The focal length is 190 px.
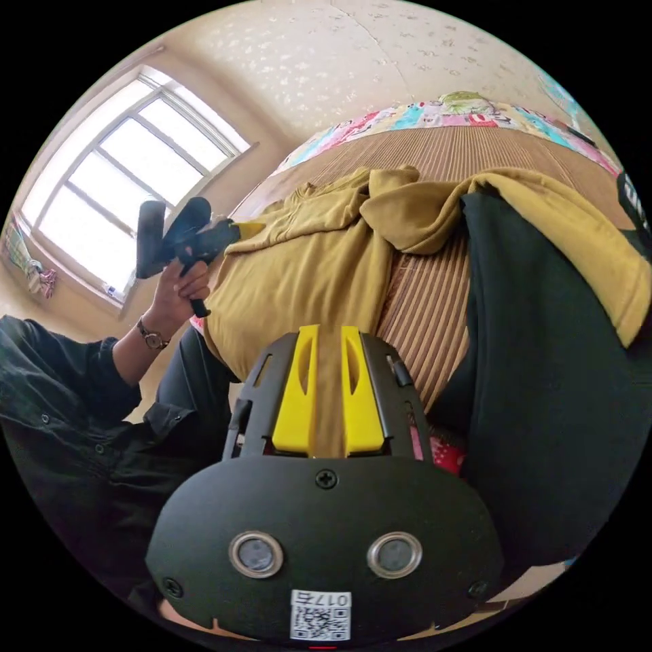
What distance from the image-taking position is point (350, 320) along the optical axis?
0.686 ft

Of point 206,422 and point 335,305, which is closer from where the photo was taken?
point 335,305

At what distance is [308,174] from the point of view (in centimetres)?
57.9

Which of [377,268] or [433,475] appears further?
[377,268]

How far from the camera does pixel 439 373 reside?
0.147 meters

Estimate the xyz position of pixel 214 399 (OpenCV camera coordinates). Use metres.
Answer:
(-0.284, 0.167, 0.420)

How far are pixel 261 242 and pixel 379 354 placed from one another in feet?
1.324

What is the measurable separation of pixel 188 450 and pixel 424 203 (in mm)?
580

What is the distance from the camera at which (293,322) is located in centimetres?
25.2

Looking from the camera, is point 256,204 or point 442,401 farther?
point 256,204

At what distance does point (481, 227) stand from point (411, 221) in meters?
0.085

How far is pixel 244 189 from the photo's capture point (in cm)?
142.1

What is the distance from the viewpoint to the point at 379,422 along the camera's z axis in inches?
2.60

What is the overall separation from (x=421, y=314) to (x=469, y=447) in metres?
0.127

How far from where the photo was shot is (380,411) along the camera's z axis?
69 millimetres

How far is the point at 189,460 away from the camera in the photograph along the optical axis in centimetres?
27.6

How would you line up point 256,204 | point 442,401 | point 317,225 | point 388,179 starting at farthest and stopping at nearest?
point 256,204 > point 317,225 > point 388,179 > point 442,401

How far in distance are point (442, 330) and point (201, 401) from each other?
0.507m

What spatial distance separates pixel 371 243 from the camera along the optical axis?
9.44 inches

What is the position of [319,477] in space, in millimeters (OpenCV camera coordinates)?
(-2, 41, 45)

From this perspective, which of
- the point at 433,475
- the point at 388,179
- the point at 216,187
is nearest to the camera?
the point at 433,475

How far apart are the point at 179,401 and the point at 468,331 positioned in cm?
57.2

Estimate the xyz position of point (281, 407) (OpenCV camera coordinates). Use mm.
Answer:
(-18, 30, 71)
